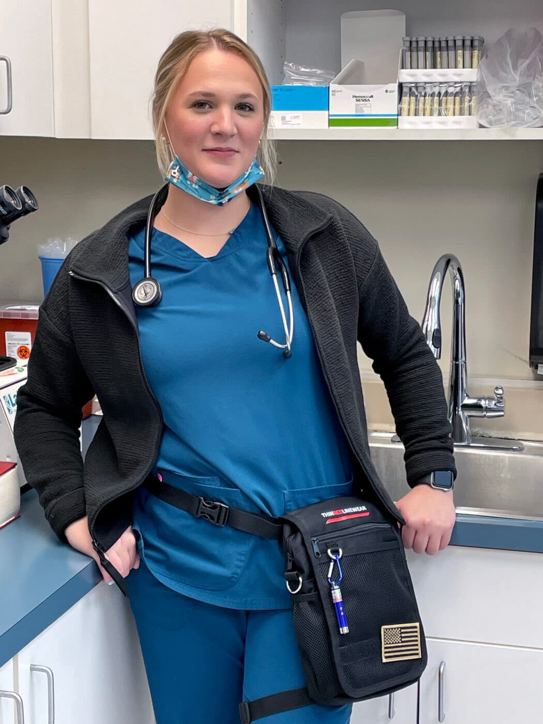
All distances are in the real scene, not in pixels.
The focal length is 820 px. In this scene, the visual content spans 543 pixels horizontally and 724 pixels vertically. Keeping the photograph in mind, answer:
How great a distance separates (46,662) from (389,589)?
0.46m

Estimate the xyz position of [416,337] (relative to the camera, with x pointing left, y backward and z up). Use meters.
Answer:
(-0.22, -1.25, 0.04)

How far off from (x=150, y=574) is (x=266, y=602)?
188 mm

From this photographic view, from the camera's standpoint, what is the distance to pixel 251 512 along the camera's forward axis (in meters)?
1.10

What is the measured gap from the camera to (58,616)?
107 centimetres

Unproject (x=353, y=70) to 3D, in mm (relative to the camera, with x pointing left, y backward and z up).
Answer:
(-168, -1687, 597)

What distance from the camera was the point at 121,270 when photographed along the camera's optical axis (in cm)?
112

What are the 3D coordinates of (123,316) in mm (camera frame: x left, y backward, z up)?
(199, -1112, 62)

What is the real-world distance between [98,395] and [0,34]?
0.90 meters

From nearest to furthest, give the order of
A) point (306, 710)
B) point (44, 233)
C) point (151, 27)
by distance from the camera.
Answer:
point (306, 710) < point (151, 27) < point (44, 233)

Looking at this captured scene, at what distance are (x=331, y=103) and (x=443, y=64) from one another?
0.83ft

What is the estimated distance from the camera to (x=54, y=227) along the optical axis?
7.04 ft

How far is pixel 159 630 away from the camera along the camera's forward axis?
1.18 m

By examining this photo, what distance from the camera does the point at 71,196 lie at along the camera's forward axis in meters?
2.12

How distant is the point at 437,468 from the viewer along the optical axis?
1219 mm

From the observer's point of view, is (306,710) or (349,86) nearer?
(306,710)

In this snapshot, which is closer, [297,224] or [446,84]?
[297,224]

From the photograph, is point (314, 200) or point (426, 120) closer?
point (314, 200)

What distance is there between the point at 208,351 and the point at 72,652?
456 millimetres

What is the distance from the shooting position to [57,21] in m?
1.72

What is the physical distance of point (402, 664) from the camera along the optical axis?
111 centimetres

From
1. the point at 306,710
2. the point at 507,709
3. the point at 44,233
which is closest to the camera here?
the point at 306,710

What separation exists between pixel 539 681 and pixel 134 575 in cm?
69
